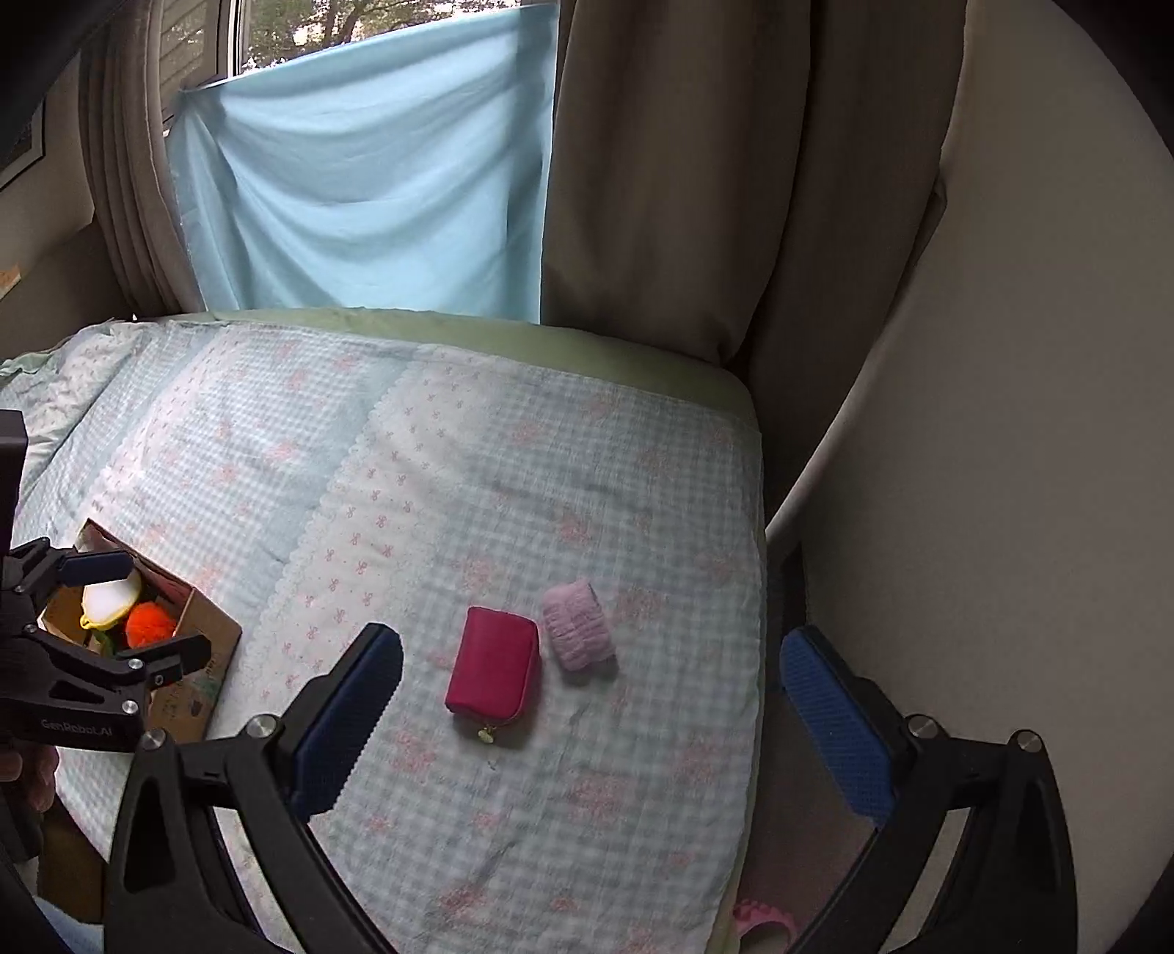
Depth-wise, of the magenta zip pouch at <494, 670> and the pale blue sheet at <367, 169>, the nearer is the magenta zip pouch.
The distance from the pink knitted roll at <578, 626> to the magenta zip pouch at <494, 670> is 84 mm.
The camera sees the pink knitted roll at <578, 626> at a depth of 388 mm.
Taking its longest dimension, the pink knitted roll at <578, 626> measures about 82 mm.
